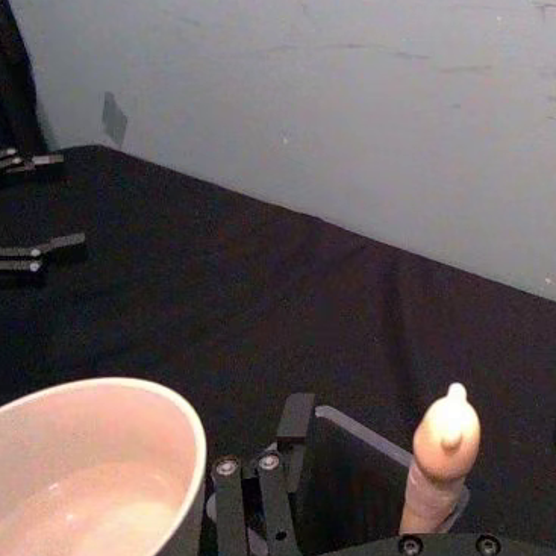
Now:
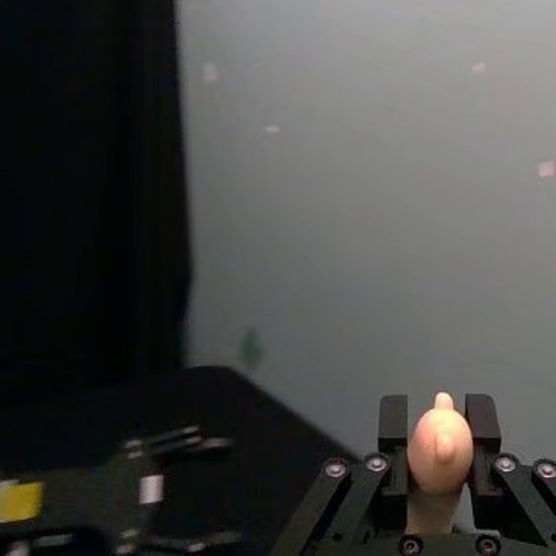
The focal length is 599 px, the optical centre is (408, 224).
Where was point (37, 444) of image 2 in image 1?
out of view
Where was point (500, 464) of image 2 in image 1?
on the gripper
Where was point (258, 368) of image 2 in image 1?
[126, 137]
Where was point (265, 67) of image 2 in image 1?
out of view
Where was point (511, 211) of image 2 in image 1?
out of view
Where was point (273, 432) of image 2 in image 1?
[151, 190]
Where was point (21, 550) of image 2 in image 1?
out of view
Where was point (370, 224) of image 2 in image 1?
out of view
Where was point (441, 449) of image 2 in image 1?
moved
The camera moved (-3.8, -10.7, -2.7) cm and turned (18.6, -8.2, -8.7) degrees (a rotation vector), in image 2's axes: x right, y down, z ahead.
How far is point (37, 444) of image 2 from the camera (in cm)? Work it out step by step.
Match in image 1: out of view, so can't triangulate
Depth by eye ≈ 68.5 cm
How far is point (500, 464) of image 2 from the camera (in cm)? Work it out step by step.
Match in image 1: it moves with the camera, so can't triangulate
Depth by eye ≈ 14.0 cm
